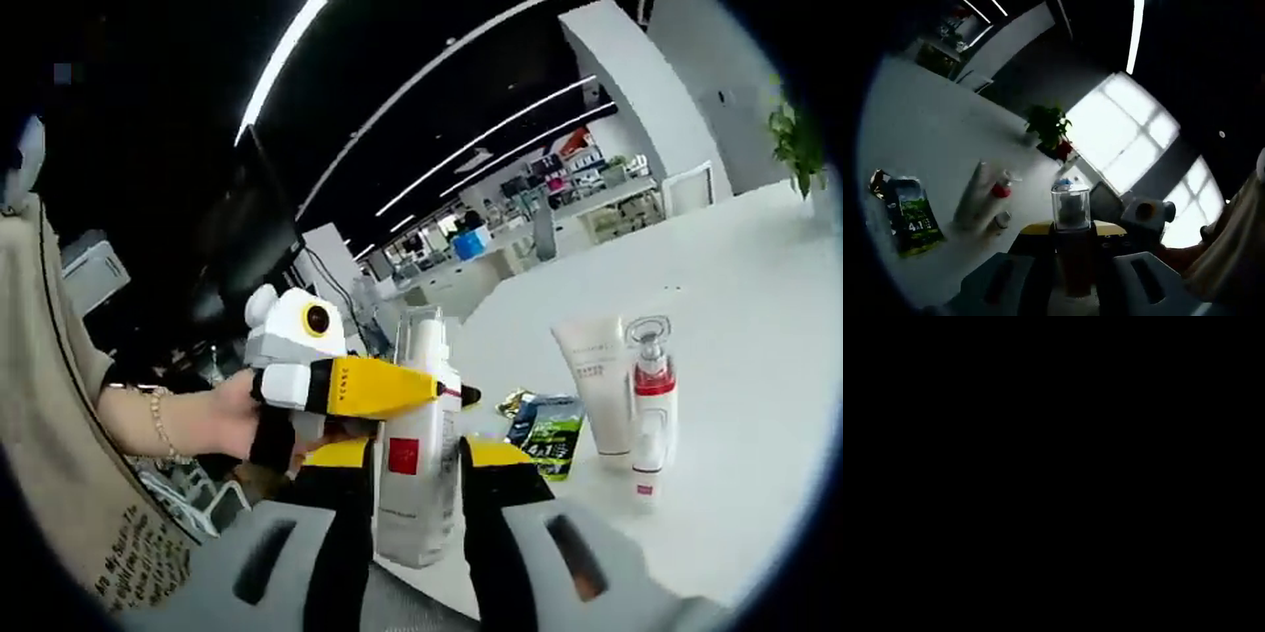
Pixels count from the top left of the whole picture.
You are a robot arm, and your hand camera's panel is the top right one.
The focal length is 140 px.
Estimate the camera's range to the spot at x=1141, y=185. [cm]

211.1

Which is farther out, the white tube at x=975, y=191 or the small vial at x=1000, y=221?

small vial

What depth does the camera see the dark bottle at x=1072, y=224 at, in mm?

95

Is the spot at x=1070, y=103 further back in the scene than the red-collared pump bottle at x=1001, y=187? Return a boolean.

true

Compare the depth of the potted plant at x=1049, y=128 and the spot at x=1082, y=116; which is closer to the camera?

potted plant at x=1049, y=128

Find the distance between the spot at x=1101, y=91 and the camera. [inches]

90.5

